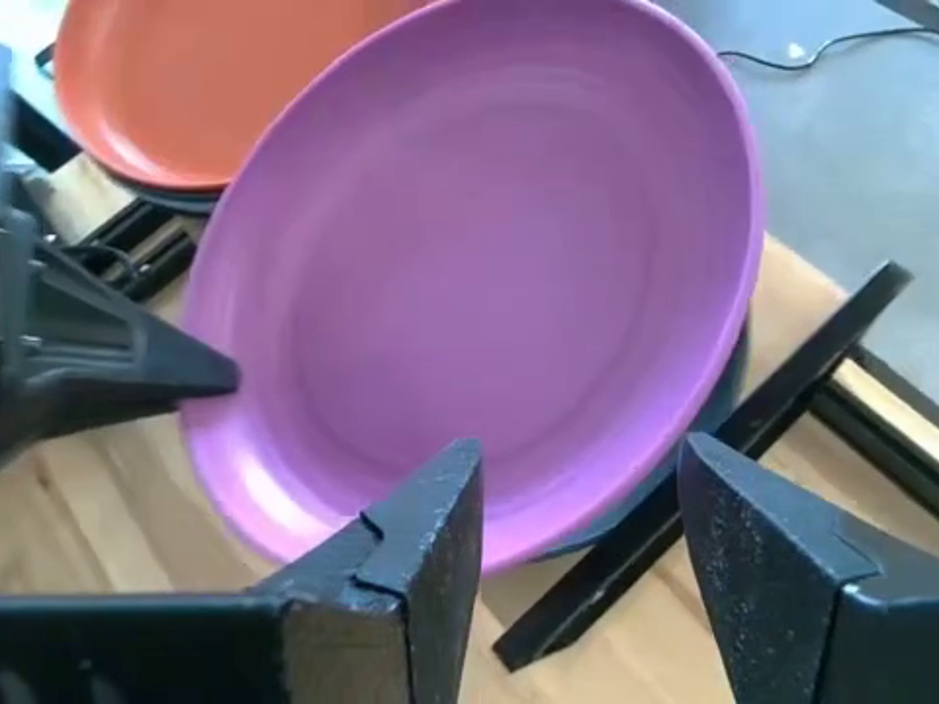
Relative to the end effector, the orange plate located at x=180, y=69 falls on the left.
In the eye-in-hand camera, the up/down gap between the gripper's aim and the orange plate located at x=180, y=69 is 3 in up.
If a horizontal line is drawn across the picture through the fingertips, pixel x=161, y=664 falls below it.
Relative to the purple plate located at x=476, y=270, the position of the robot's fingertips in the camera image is lower.
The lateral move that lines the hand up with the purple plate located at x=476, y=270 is 1 in to the left.
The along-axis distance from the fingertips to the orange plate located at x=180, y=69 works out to 10 in.
